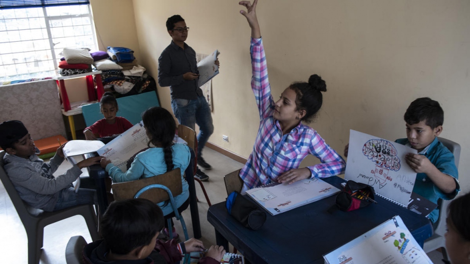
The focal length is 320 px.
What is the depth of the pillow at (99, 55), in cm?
475.4
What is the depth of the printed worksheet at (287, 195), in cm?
137.1
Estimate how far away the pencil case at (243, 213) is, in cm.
119.6
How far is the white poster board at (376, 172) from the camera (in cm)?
132.8
